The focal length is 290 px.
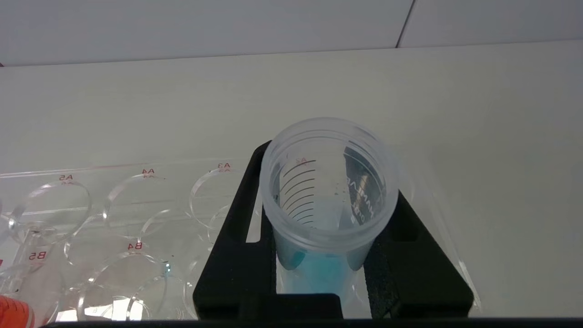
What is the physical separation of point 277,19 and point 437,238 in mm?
230

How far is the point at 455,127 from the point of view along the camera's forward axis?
259 millimetres

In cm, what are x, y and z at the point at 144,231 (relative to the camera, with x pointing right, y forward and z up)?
(-9.8, 19.9, -4.7)

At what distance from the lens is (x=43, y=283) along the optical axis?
0.590 feet

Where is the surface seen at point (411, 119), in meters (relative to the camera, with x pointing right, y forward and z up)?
(0.111, 0.264, 0.038)

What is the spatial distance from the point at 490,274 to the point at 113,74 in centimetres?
35.7

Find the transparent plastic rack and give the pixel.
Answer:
[114,219]

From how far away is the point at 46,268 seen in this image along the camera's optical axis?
0.185 meters

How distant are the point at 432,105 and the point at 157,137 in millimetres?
249

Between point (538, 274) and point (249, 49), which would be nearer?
point (538, 274)

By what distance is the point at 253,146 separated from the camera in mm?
242

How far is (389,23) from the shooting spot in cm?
28.9

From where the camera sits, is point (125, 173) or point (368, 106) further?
point (368, 106)

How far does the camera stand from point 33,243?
19.5cm

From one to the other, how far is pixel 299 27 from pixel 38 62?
259mm

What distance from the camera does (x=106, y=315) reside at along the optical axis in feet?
0.550

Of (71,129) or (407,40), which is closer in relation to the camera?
(71,129)

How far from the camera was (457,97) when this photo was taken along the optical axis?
0.281 metres
